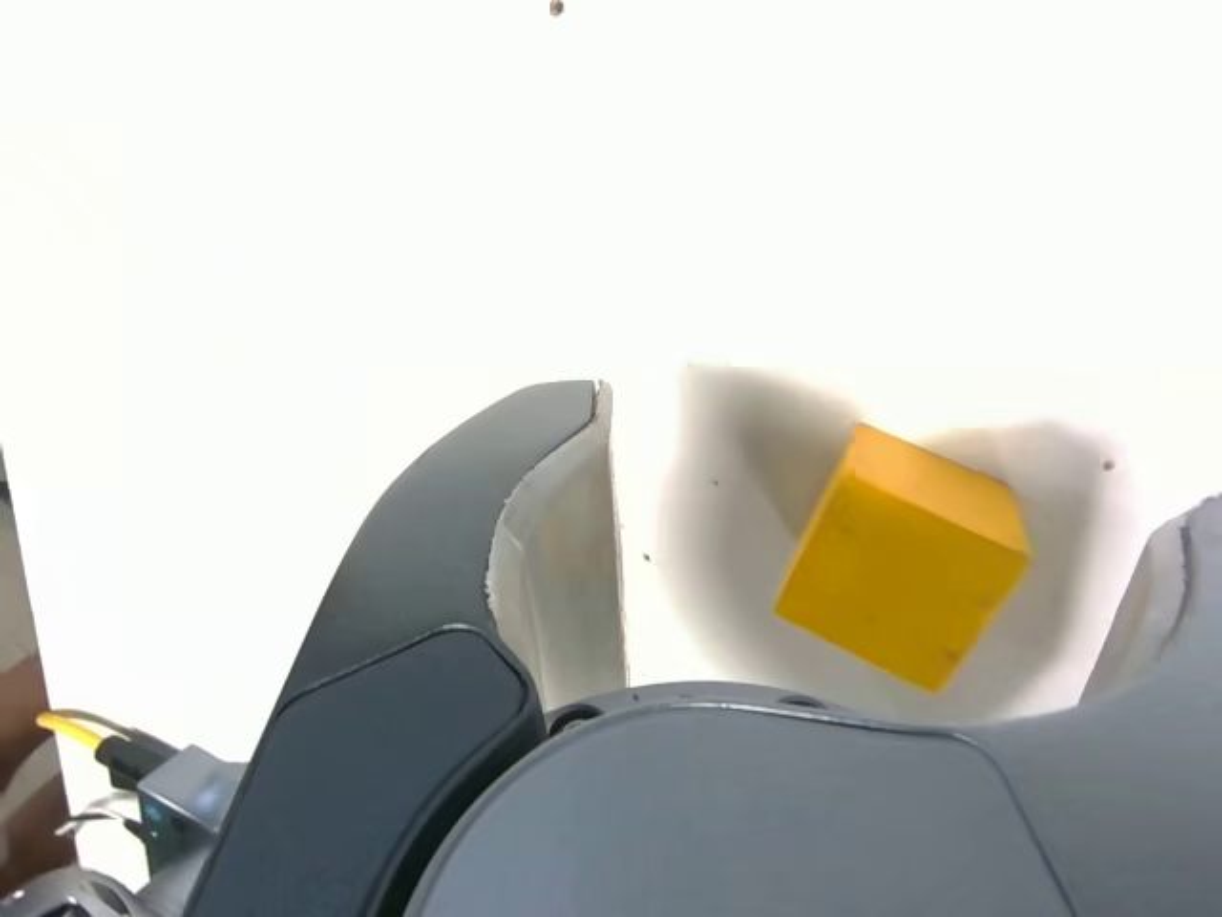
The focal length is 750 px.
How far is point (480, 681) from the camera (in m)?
0.068
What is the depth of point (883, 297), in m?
0.175
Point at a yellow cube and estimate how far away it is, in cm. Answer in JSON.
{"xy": [902, 554], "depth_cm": 15.3}
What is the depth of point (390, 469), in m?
0.254
